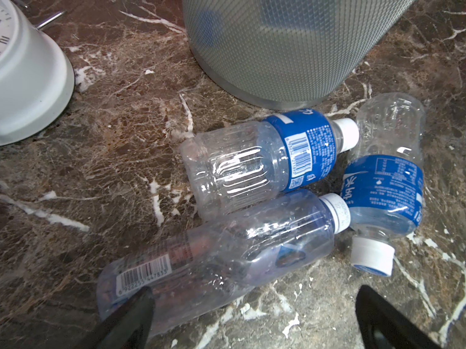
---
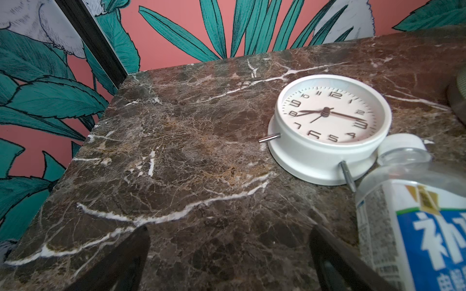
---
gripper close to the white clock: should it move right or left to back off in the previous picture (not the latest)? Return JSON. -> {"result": "right"}
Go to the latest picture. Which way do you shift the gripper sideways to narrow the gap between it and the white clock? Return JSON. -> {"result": "right"}
